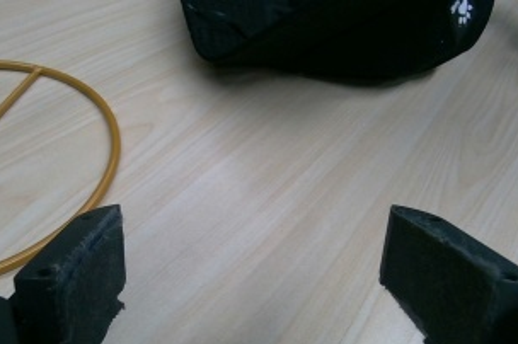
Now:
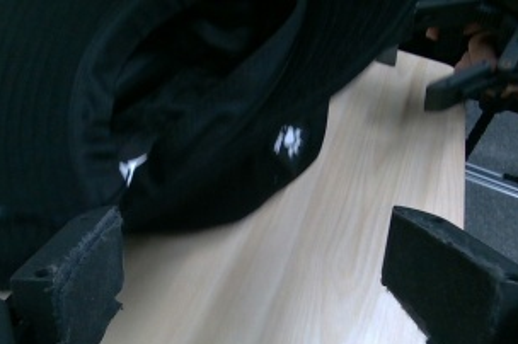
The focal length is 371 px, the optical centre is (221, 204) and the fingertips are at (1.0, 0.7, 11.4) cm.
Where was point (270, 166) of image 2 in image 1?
[441, 26]
